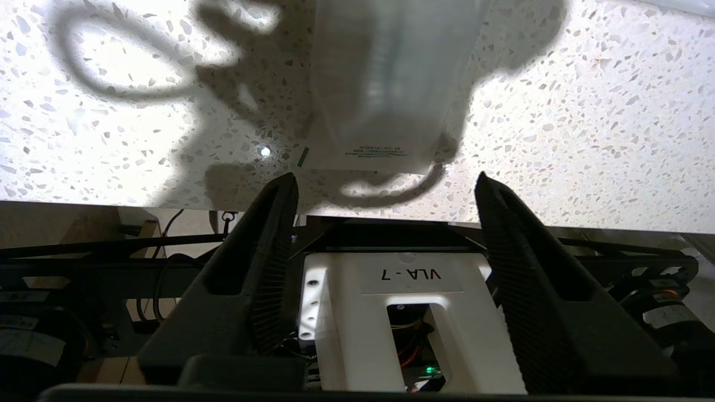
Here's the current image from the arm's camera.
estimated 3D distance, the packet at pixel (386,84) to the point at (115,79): 10.6 cm
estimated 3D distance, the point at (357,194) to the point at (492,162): 7.4 cm
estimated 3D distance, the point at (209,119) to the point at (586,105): 18.0 cm
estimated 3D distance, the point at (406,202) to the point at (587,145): 10.3 cm
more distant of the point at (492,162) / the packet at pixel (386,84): the point at (492,162)
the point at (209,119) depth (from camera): 15.8 cm
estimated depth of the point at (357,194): 19.6 cm
